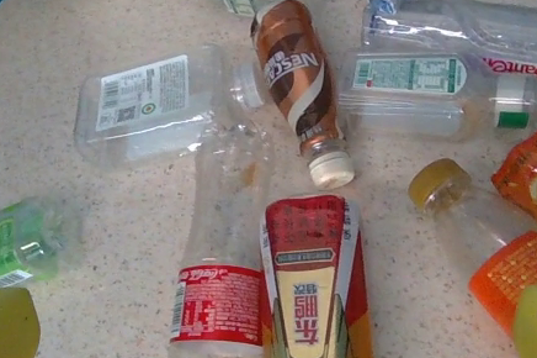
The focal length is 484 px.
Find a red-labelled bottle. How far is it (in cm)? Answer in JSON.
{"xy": [214, 300], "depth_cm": 29.4}
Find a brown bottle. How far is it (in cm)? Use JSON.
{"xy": [293, 72], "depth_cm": 38.1}
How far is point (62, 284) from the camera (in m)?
0.398
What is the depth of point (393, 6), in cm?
39.8
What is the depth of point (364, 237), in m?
0.352
